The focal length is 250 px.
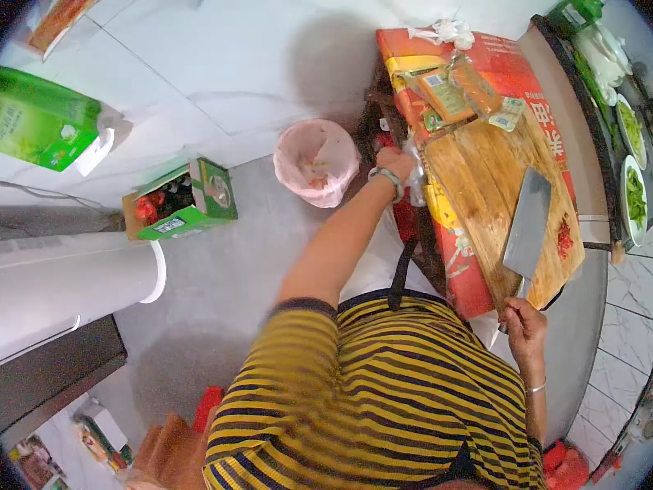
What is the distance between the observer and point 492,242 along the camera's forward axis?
1.194 feet

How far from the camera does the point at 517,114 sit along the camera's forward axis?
0.301 metres

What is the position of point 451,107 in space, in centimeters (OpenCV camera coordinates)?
(20.6, -22.9, 33.5)

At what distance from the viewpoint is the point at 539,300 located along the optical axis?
1.194 feet

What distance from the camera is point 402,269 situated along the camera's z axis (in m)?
0.493

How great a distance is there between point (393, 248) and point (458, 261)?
0.177 meters

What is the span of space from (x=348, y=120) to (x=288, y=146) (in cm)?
23.8

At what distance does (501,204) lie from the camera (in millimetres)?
358

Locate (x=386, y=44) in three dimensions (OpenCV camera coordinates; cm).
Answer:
(11.0, -38.4, 36.0)

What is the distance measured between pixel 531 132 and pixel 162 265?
1.424 meters

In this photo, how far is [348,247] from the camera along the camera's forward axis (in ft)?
1.076

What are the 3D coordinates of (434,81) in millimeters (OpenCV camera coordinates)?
(182, -284, 338)

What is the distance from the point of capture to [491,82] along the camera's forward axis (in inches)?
13.02

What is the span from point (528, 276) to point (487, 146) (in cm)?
24.8

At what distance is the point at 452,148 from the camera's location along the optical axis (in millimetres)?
351

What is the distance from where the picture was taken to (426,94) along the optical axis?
13.38 inches

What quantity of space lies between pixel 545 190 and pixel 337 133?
633 millimetres

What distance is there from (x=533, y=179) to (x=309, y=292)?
45.2 cm
